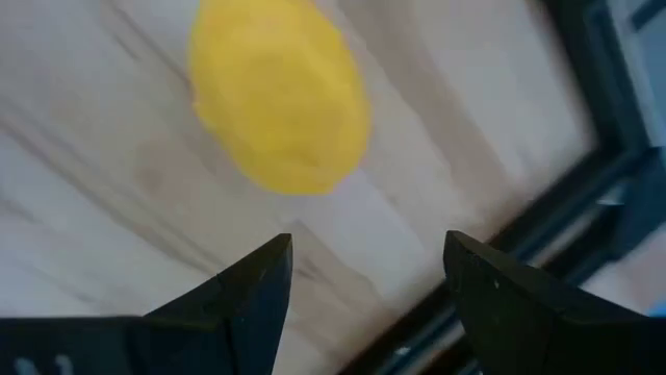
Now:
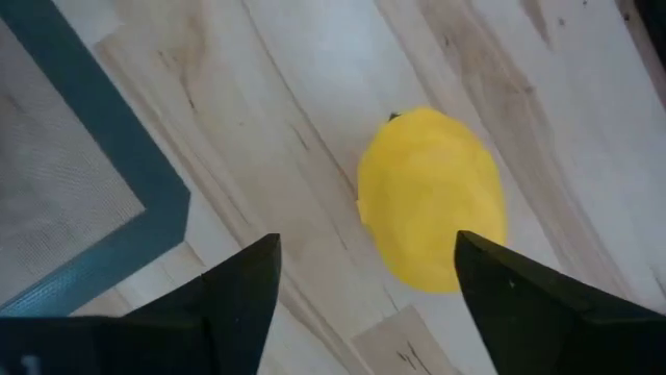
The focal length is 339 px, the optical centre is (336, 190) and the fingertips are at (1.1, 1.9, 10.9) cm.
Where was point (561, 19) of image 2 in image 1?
out of view
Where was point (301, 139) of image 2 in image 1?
[118, 37]
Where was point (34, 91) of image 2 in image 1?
out of view
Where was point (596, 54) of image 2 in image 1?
out of view
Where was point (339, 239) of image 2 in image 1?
[194, 156]
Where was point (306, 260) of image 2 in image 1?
[162, 189]
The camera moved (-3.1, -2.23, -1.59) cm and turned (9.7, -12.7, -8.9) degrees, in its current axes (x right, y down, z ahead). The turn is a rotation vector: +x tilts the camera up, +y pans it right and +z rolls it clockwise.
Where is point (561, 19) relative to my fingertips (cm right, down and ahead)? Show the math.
In image 1: out of view, so can't triangulate
Estimated depth ≈ 17.9 cm
Right of the camera ≈ 12.0 cm
Down from the camera ≈ -9.2 cm
Offset = (right, down, depth) - fingertips = (12.0, -9.2, 17.9) - (1.1, 1.9, 10.9) = (10.9, -11.1, 7.0) cm
Between the fingers? no
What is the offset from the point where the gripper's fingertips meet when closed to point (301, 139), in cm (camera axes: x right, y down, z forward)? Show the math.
In image 1: (118, 37)
Lens distortion: small
Without the rotation = (118, 37) rotated by (-9.7, 12.7, 8.9) degrees = (239, 91)
Disparity in x = 239 - 301 = -62 px
Pixels from centre = 239 - 336 = -97 px
Depth = (focal length × move right - pixels from centre × move ahead) / disparity = (339 × (-3.1) - (-97) × (-1.59)) / (-62) = (-1050.9 - 154.23) / (-62) = -1205.13 / (-62) = 19.4 cm
Right of the camera = (x - centre x) × depth / focal length = (301 - 336) × 19.4 / 339 = -2.0 cm
Down from the camera = (y - centre y) × depth / focal length = (139 - 190) × 19.4 / 339 = -2.9 cm
Offset = (right, down, depth) - fingertips = (-2.0, -2.9, 19.4) - (1.1, 1.9, 10.9) = (-3.1, -4.8, 8.5) cm
Between the fingers? no
